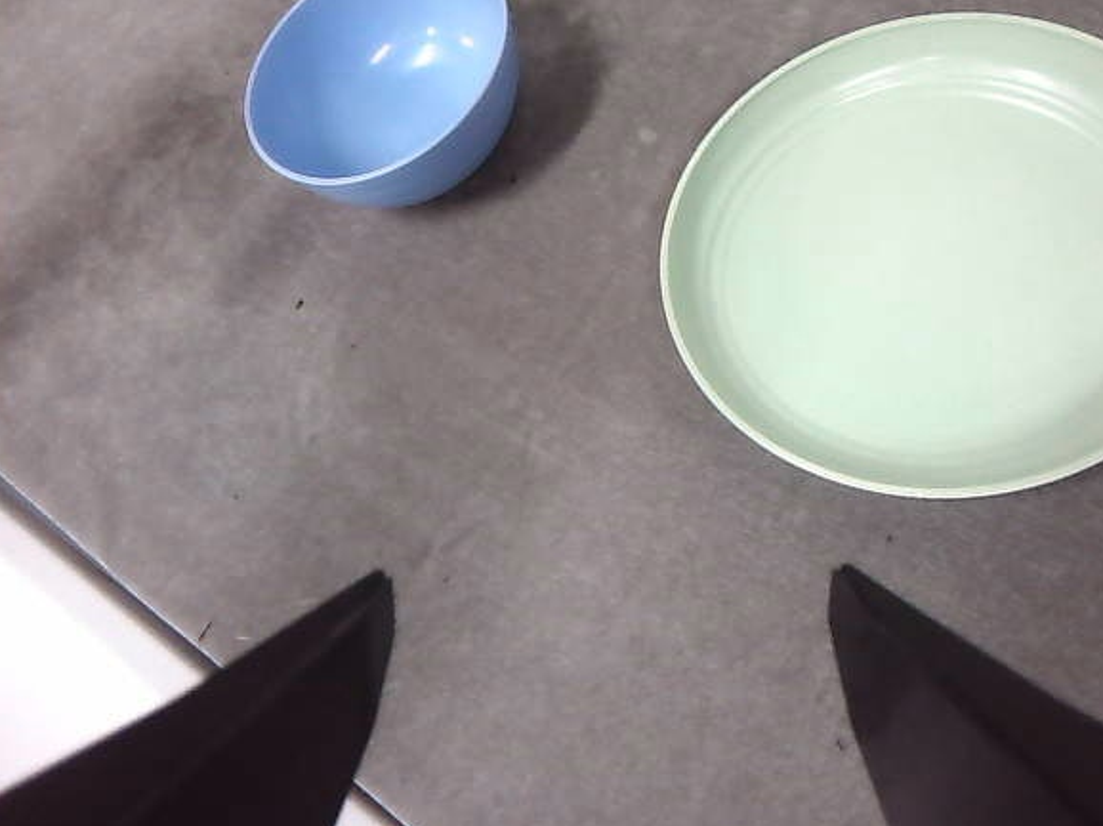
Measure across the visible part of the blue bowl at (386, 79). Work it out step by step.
True size ≈ 12.9 cm
Edge pixels: (250, 75), (518, 75)
Size in pixels = 518 - 250 = 268 px
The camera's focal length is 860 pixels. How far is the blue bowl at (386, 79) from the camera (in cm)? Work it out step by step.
Depth = focal length · true size / size in pixels = 860 · 12.9 / 268 = 41.4 cm
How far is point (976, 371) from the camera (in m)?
0.311
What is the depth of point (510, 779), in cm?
31.1
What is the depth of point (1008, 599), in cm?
28.6
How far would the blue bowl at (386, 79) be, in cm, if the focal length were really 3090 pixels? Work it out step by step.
Depth = focal length · true size / size in pixels = 3090 · 12.9 / 268 = 148.7 cm
